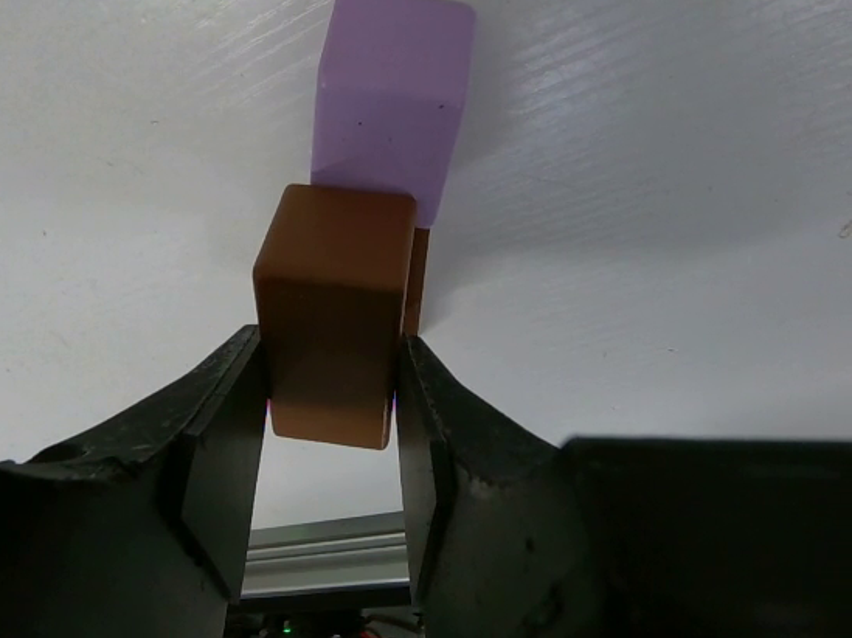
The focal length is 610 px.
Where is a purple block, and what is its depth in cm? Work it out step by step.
Position in the image: (398, 50)
Opposite edges: (318, 94), (460, 118)
Apparent size = √((460 - 318)² + (118 - 94)²) = 144 px
Real size ≈ 2.9 cm
Distance = focal length · real size / apparent size = 610 · 2.9 / 144 = 12.3 cm
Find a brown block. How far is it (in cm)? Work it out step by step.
Position in the image: (329, 275)
Opposite edges: (258, 306), (401, 323)
Apparent size = √((401 - 258)² + (323 - 306)²) = 144 px
Real size ≈ 2.9 cm
Distance = focal length · real size / apparent size = 610 · 2.9 / 144 = 12.3 cm
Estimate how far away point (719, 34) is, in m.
0.125
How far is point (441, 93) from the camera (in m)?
0.119
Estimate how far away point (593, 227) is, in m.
0.163
